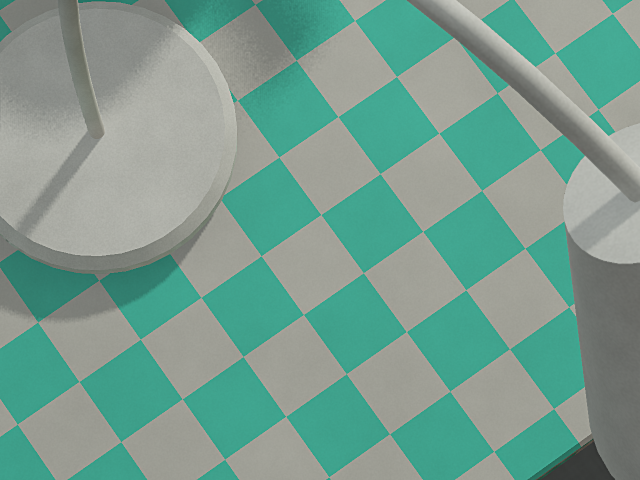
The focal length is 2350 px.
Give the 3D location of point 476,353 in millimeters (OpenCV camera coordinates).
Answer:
(66, 48, 997)

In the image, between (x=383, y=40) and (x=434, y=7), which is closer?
(x=434, y=7)

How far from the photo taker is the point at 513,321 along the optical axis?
1.000 meters

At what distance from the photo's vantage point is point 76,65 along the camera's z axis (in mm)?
889

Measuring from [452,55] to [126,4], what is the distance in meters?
0.144

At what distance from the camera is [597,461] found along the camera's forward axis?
66.48 inches

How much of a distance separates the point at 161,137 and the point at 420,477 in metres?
0.181

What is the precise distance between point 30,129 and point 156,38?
67 mm

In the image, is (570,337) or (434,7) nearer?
(434,7)

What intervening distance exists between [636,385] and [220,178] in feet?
1.443

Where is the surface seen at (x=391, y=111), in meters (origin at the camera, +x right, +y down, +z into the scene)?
(0.031, -0.056, 1.020)

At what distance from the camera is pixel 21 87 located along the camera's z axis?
100.4 centimetres

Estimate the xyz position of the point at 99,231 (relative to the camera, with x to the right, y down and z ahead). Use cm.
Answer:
(-9.3, -0.4, 99.0)

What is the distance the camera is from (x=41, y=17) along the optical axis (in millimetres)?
1014

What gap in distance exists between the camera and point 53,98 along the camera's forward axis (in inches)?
39.48

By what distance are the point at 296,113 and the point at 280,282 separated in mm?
75

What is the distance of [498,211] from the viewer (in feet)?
3.315

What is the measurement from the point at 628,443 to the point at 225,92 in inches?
17.24

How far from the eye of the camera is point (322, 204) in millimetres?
1011

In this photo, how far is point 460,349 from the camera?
997mm

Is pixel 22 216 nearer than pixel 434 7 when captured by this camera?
No
